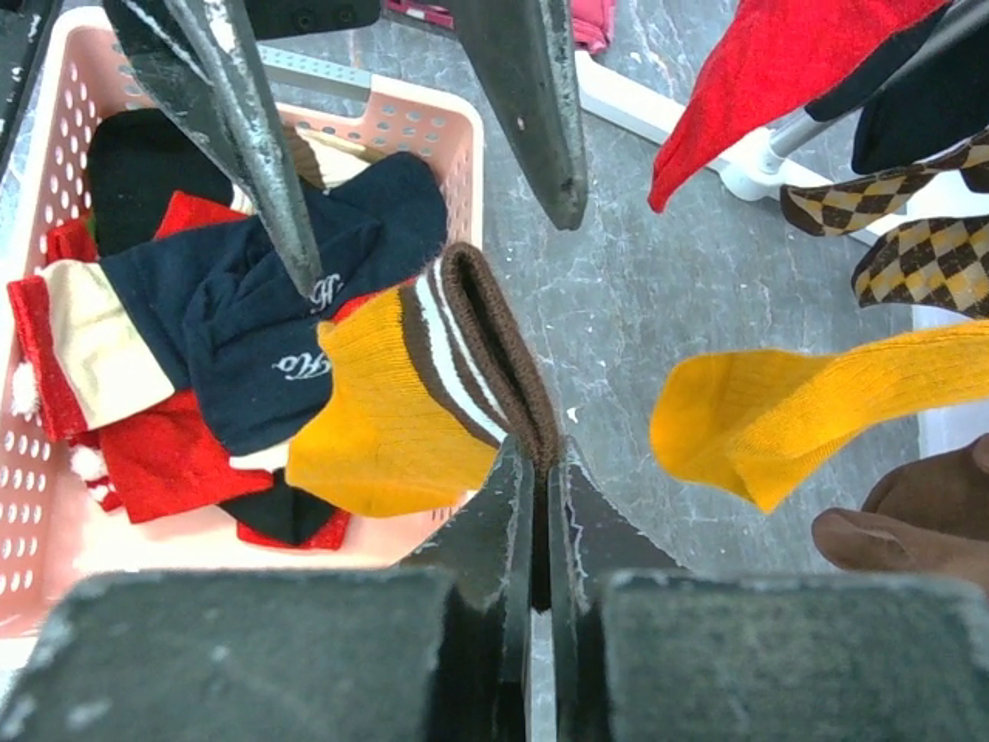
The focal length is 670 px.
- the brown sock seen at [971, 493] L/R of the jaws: right
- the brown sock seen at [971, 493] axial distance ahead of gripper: 10.7 centimeters
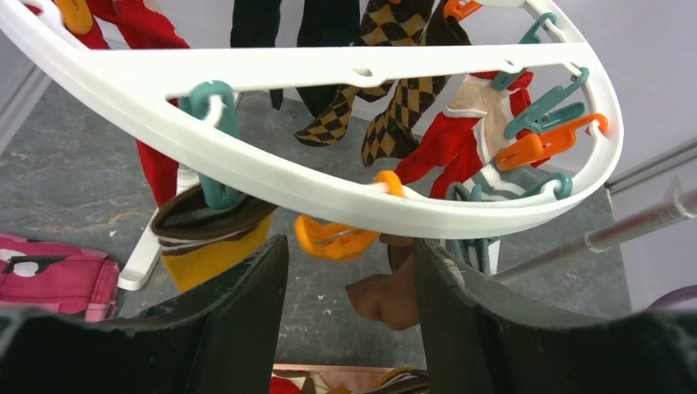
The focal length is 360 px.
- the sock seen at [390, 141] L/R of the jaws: right
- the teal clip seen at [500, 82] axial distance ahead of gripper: 19.0 centimeters
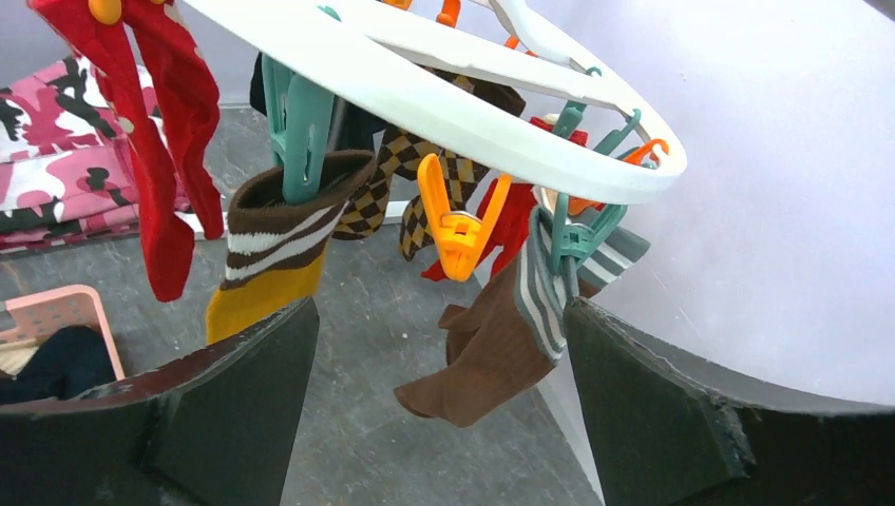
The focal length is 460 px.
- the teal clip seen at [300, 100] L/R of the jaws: left
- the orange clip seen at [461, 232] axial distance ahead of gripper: 3.8 centimeters
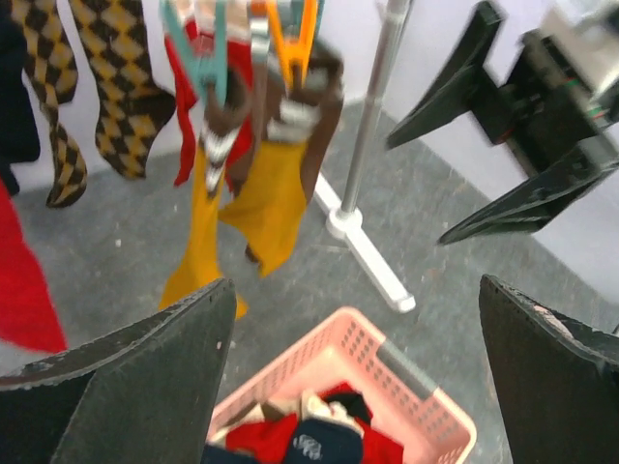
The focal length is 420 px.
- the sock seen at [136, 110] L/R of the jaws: left
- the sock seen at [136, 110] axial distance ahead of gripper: 33.4 centimeters
